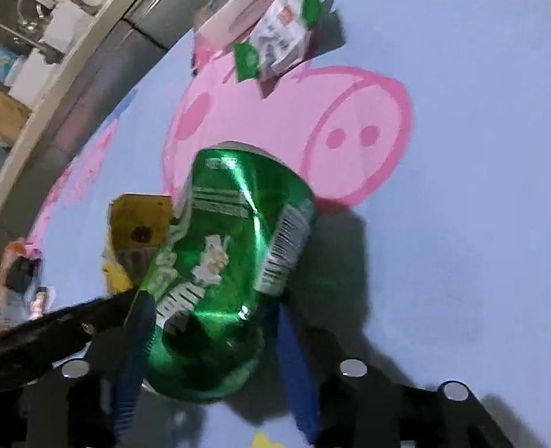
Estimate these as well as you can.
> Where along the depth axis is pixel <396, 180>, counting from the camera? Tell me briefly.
Estimated at 0.14 m.
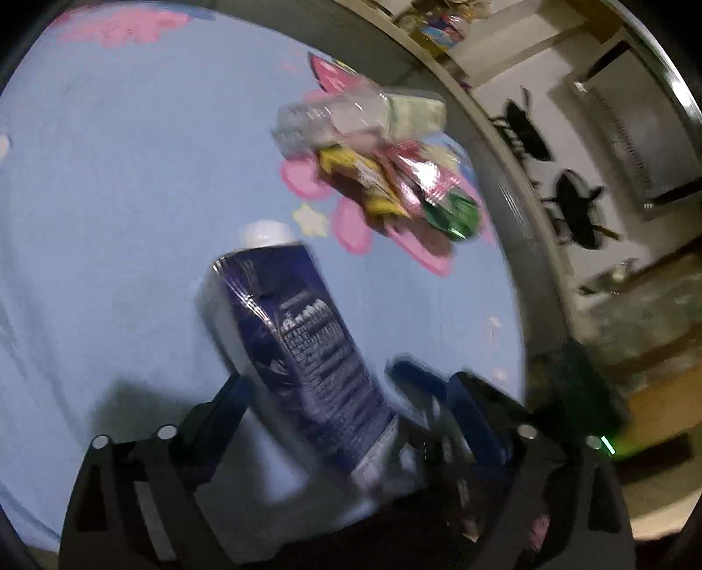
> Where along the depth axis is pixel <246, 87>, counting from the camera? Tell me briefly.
Estimated at 0.17 m.
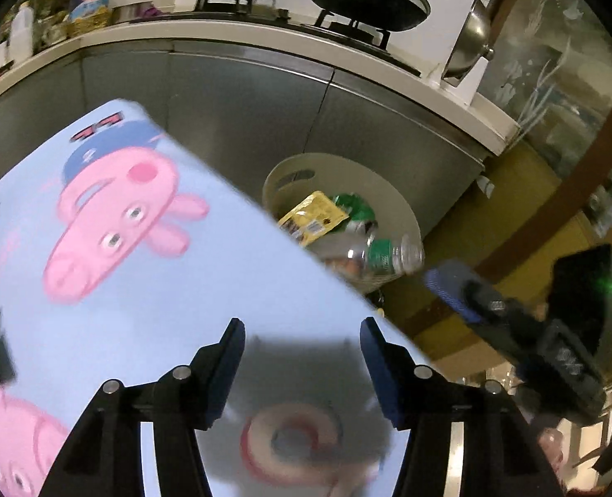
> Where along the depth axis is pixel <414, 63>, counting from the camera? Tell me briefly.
Estimated at 0.67 m.
